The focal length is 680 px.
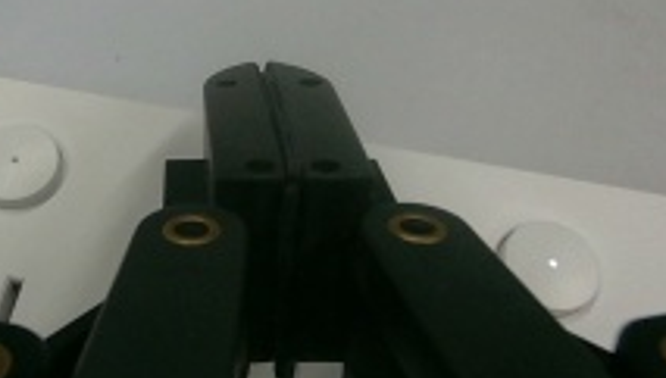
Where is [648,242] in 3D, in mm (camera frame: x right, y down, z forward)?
(48, 8, 115)

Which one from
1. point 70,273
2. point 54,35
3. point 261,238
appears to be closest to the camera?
point 261,238

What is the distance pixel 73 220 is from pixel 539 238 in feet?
0.24

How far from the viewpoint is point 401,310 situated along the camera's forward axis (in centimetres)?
6.4

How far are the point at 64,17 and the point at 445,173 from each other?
0.331 ft

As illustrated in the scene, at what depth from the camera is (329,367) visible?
0.304 feet

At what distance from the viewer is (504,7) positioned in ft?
0.57

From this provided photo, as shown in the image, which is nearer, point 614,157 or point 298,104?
point 298,104

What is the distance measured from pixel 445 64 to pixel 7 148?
0.333 feet

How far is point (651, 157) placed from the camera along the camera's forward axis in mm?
160

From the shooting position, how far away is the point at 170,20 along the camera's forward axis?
160mm

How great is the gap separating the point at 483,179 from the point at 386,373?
0.05 meters

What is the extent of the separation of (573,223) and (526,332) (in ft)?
0.19

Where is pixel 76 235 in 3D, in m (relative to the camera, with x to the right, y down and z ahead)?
(-0.040, 0.007, 0.102)

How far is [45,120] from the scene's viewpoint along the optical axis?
4.33 inches

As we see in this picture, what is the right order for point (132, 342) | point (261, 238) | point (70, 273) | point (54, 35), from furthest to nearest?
point (54, 35)
point (70, 273)
point (261, 238)
point (132, 342)

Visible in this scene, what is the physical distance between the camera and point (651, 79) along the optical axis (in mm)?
170

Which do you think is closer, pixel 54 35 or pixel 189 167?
pixel 189 167

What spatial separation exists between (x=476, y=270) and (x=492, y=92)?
0.10 metres

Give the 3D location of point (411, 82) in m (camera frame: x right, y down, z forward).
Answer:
(0.017, -0.025, 0.161)

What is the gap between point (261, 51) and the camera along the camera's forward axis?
6.27 inches

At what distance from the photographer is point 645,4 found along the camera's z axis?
0.18 meters
